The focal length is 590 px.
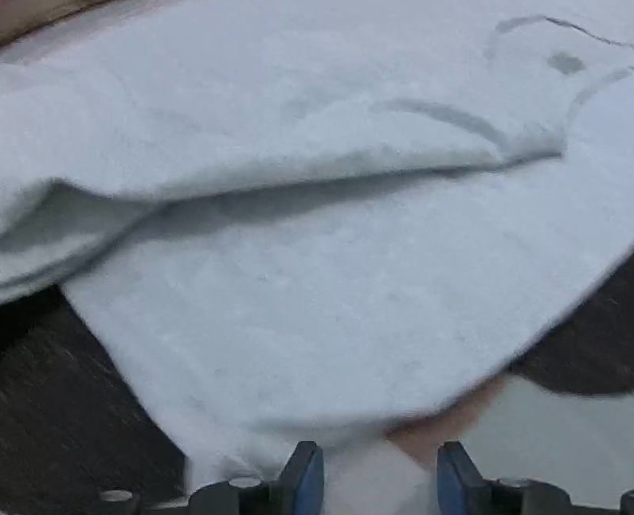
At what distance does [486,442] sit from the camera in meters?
0.167

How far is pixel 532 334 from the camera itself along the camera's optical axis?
0.190 metres

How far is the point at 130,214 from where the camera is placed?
21.3cm

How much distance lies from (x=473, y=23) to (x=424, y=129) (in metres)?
0.128

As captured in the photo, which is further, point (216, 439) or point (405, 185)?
point (405, 185)

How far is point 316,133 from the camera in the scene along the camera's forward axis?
0.239 meters

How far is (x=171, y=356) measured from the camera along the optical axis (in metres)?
0.188

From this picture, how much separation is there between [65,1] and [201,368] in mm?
345

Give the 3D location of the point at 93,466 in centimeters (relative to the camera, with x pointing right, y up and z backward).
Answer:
(-6.9, -6.0, -16.5)

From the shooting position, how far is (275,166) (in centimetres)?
22.2

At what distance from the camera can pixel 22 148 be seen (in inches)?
8.10

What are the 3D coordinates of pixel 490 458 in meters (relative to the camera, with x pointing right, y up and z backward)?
(0.050, -0.058, -0.163)

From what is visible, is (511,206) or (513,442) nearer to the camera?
(513,442)

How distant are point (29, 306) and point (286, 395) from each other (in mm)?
107

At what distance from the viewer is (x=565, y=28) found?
34.3cm

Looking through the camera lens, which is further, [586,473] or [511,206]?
[511,206]

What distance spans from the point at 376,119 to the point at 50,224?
13.7 cm

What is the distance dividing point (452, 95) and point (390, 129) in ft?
0.138

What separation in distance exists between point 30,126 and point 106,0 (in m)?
0.252

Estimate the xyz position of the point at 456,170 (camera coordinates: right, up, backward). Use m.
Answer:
(0.057, 0.037, -0.245)

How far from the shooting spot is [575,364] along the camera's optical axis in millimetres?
184
